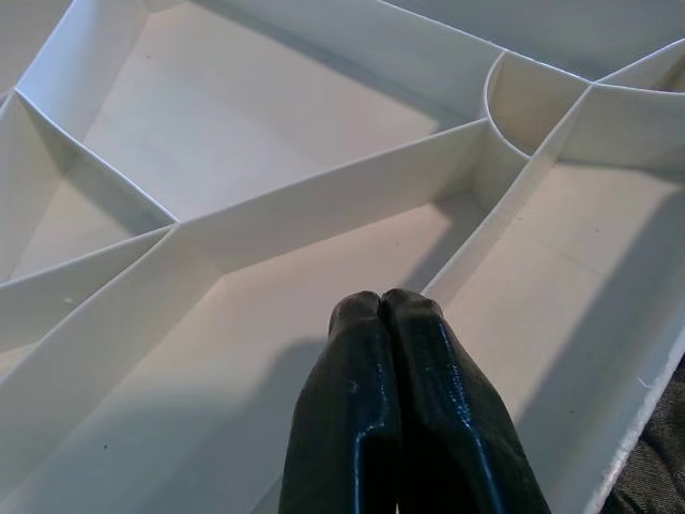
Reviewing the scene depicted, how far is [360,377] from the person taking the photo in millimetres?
62

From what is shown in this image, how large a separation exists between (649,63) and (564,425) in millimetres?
118

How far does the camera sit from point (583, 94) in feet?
0.450

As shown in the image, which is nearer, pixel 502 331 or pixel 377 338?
pixel 377 338

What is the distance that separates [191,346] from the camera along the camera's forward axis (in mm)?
141

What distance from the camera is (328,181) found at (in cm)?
13.3

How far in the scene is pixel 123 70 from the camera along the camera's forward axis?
214 mm

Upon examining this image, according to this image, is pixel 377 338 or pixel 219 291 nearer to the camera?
pixel 377 338

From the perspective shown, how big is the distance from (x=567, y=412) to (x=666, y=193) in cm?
8.3

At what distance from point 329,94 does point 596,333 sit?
13.4 centimetres

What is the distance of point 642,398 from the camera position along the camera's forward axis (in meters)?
0.097

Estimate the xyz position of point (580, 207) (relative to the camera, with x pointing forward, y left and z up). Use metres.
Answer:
(0.142, -0.076, 0.016)

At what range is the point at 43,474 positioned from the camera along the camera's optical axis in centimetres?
12.7

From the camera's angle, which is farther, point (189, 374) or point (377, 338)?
point (189, 374)

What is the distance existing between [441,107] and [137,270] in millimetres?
123

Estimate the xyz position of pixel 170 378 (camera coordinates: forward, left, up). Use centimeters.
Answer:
(13.8, 5.6, -3.9)

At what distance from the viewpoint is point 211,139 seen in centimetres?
18.2

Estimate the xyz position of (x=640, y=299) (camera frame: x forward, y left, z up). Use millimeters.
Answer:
(127, -85, -13)

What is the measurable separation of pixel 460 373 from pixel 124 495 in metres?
0.105

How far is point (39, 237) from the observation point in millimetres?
177

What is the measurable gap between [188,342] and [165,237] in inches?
1.37
